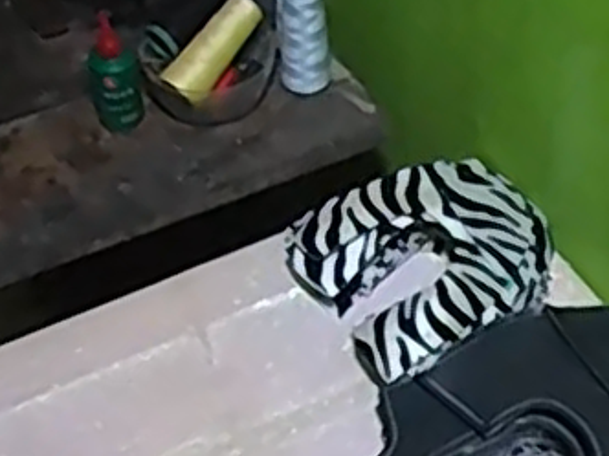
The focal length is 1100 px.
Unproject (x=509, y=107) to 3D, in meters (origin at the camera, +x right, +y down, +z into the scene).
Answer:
(0.164, -0.098, 0.883)

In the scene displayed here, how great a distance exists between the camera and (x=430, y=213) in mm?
830

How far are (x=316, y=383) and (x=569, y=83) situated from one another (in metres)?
0.286

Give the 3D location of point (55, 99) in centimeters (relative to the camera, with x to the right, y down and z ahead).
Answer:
(-23.8, -12.3, 104.2)

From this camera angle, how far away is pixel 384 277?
2.855 feet

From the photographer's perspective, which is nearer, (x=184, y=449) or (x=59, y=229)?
(x=184, y=449)

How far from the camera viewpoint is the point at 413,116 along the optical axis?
100.5cm

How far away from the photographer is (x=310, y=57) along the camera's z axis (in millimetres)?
1018

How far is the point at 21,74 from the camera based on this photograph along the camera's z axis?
106.6 centimetres

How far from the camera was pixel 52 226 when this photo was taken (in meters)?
0.931

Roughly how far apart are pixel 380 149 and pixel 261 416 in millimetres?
330

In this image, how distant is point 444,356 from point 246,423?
0.151 meters

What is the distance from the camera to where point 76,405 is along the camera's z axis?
0.807m

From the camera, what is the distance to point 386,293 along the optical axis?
86.7 cm

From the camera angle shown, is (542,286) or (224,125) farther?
(224,125)

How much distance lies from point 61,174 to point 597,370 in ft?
1.614

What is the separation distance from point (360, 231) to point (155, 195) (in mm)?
220

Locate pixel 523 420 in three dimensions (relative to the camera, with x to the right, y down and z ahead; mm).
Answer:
(143, 125, 734)

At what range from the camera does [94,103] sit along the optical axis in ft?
3.358

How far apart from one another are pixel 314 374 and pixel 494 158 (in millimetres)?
247
